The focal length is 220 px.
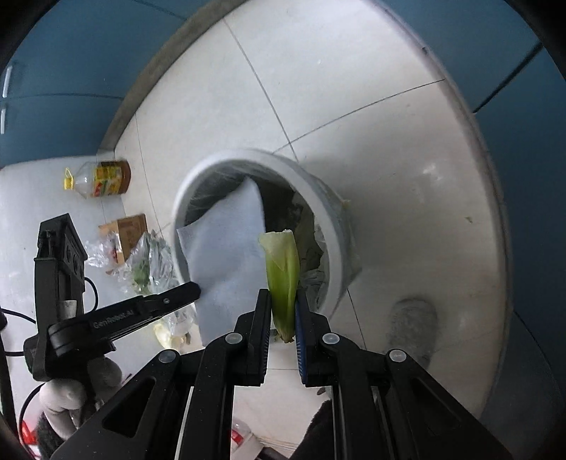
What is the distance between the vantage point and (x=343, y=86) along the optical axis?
351 mm

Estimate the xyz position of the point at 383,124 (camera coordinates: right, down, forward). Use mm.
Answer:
(195, -222, 342)

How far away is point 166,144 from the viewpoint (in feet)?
2.00

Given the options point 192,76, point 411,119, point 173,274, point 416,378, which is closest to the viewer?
point 416,378

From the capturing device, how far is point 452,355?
366mm

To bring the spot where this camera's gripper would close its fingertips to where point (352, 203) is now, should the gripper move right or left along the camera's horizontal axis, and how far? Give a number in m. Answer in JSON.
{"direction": "right", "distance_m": 0.141}

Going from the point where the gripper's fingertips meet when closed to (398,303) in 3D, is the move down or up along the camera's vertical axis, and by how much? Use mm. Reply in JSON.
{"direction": "down", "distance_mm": 96}

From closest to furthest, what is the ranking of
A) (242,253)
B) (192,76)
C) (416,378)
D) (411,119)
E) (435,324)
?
(416,378) < (242,253) < (411,119) < (435,324) < (192,76)

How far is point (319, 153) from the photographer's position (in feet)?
1.36

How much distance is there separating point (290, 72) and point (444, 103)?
1.096 feet

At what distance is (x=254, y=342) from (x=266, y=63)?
1.873 ft

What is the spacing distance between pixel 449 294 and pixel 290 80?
0.58 metres

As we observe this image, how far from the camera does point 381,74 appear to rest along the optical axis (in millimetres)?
308

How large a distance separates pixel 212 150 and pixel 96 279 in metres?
0.72

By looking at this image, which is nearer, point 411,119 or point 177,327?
point 411,119

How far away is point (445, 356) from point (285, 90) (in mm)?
736

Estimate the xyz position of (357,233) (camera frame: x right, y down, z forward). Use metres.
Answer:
(0.154, -0.016, 0.422)

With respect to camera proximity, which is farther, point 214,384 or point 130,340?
point 130,340

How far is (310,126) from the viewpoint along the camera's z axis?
0.41 meters

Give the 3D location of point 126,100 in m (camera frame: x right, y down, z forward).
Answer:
(-0.629, -0.578, 0.596)

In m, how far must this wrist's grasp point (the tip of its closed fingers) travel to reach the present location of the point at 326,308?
0.07

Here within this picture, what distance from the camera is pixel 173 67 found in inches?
21.06

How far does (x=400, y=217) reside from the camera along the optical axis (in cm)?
37.7

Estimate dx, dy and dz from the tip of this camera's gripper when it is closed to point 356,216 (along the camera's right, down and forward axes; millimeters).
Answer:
(150, -85, 286)

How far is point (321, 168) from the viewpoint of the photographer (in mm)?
422

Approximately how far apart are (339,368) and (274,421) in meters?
0.96

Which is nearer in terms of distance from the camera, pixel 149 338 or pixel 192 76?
pixel 192 76
